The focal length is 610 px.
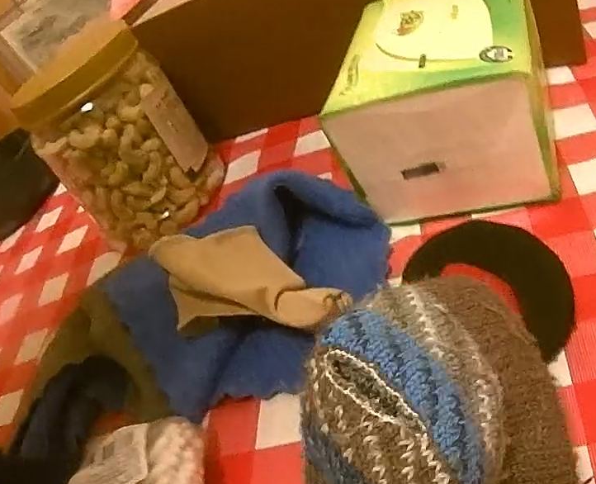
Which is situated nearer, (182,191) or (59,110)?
(59,110)

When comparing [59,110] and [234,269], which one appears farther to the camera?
[59,110]

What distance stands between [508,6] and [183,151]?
0.739 feet

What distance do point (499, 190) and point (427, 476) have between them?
206 mm

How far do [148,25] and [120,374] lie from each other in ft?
0.818

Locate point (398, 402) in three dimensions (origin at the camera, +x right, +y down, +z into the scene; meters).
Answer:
(0.020, 0.033, 0.123)

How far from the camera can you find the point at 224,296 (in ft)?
0.935

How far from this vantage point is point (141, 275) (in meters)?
0.328

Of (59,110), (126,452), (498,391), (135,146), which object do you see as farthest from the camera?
(135,146)

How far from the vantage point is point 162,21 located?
41.8 cm

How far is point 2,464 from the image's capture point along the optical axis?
0.844ft

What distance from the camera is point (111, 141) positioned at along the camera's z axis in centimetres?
37.8

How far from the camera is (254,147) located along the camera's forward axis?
0.459 m

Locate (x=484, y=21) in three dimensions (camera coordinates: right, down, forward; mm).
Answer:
(84, -111, 279)

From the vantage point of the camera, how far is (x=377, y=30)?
1.039 feet

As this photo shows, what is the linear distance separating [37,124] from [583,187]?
32.1 cm

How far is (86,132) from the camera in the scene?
0.373m

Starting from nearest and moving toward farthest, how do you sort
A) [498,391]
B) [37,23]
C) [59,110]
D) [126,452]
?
[498,391]
[126,452]
[59,110]
[37,23]

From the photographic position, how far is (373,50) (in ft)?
0.979

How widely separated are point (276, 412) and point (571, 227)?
161 mm

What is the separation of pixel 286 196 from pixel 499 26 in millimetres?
137

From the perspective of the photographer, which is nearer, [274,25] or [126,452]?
[126,452]

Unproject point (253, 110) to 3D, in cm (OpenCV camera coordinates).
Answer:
(-3.6, -10.1, 46.5)
